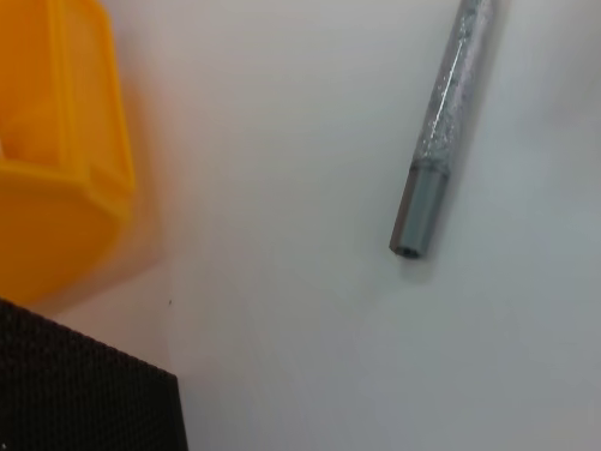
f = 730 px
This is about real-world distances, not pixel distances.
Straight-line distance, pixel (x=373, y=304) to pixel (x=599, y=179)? Roughly 3 inches in a straight line.
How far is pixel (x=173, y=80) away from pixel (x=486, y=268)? Approximately 7 inches.
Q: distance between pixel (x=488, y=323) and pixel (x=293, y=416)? 3 inches or so.
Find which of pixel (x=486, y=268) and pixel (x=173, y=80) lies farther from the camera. Probably pixel (x=173, y=80).
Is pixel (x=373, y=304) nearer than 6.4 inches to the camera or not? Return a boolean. False
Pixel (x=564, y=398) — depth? I'd estimate 8 inches.
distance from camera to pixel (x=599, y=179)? Roughly 9 inches from the viewpoint.
